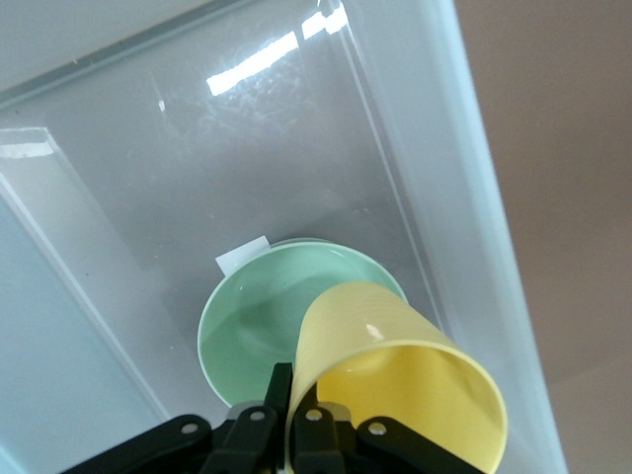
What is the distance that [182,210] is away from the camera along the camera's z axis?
0.757 ft

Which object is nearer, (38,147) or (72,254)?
(38,147)

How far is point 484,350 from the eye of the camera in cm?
28.4

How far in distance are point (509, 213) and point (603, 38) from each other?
4.45 inches

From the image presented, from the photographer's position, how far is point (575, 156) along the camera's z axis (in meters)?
0.244

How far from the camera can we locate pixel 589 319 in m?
0.284

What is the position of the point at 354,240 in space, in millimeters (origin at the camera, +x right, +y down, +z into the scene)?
(22, -1, 246)

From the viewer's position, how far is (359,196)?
0.777ft

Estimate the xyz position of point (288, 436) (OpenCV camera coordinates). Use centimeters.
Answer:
(-1.0, 6.6, 12.8)

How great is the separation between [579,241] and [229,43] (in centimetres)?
25.9

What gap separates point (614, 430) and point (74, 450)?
0.430m

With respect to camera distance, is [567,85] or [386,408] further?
[567,85]

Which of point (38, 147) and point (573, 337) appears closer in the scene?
point (38, 147)

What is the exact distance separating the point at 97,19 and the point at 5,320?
191 millimetres

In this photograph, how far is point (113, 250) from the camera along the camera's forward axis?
0.235 meters

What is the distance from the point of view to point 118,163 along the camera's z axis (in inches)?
8.64

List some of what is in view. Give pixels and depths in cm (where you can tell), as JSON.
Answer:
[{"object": "clear bin", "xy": [426, 148]}, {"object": "bowl", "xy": [252, 321], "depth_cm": 24.3}, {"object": "cup", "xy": [395, 365], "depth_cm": 20.0}]

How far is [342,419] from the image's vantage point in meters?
0.123
